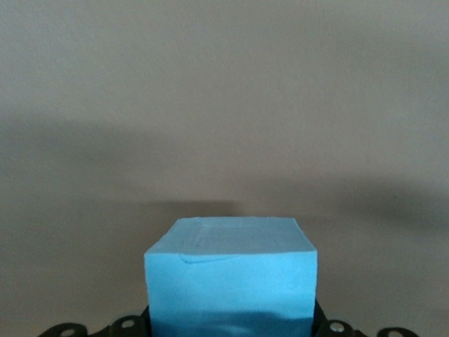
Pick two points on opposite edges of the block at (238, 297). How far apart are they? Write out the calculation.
True span ≈ 6.0 cm
Edge pixels: (148, 297), (314, 297)
Span in pixels = 314 − 148 = 166 px
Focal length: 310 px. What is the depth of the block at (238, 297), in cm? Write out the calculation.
Depth = focal length × true span ÷ span in pixels = 310 × 6.0 ÷ 166 = 11.2 cm
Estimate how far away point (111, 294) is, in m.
0.208
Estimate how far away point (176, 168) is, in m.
0.199
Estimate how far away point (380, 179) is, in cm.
22.3
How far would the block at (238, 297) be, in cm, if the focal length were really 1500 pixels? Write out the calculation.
Depth = focal length × true span ÷ span in pixels = 1500 × 6.0 ÷ 166 = 54.2 cm
